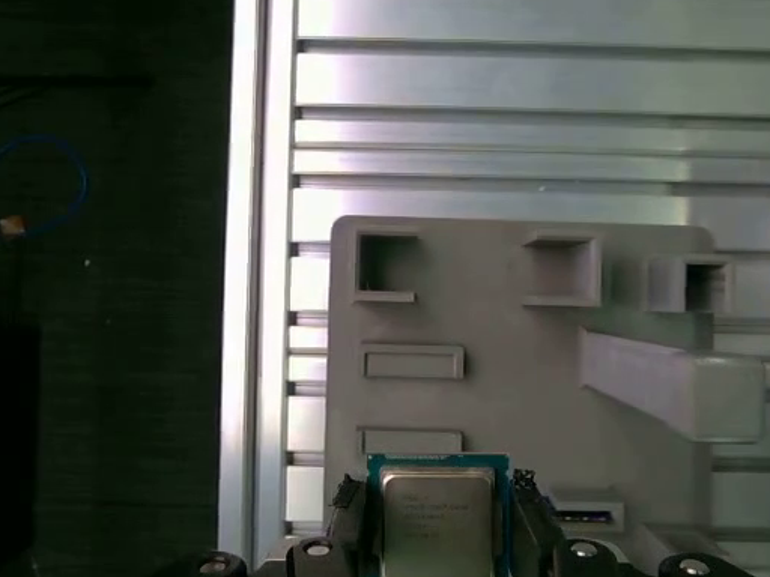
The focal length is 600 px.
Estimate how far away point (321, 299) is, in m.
0.34
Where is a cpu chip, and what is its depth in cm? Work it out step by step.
Pixel: (439, 529)
Opposite edges: (382, 529), (495, 529)
Apparent size = 495 - 382 = 113 px
True size ≈ 2.8 cm
Distance from the camera = focal length · true size / apparent size = 600 · 2.8 / 113 = 14.9 cm
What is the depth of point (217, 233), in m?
1.20
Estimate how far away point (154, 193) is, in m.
1.21
